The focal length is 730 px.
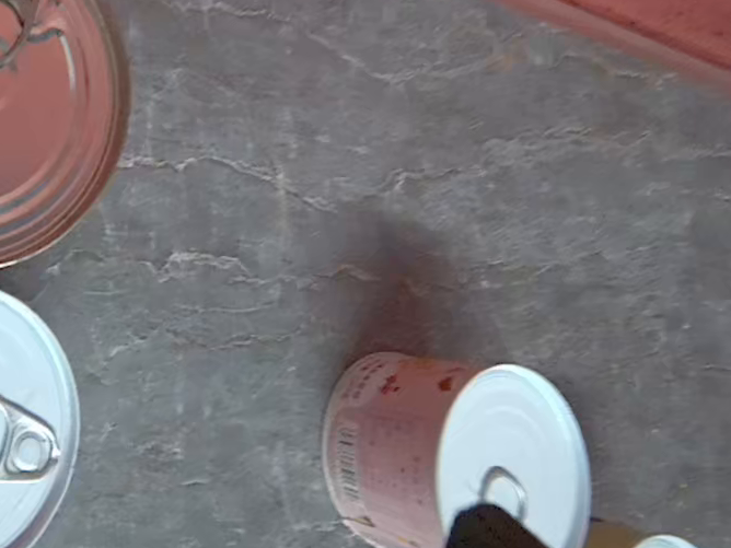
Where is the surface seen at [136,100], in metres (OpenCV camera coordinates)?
(-0.092, -0.066, 0.292)

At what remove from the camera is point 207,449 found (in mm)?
306

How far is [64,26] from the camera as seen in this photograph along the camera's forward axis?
0.539 feet

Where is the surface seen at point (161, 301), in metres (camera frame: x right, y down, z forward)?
(-0.081, 0.012, 0.296)

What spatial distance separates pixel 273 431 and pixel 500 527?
0.23 m

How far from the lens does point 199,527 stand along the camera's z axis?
11.91 inches

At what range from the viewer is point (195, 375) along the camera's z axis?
0.998ft

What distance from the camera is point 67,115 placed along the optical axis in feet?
0.54

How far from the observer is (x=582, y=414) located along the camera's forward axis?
44.9 cm

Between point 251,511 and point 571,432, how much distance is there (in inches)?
4.94

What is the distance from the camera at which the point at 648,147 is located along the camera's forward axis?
0.51m

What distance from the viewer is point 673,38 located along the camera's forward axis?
57.3 centimetres

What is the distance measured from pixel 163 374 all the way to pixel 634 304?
28.5 centimetres

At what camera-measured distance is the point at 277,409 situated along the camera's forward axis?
329mm

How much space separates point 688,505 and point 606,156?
6.81 inches

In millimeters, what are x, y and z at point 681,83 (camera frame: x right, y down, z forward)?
(178, -114, 532)

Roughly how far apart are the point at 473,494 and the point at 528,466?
0.03 meters
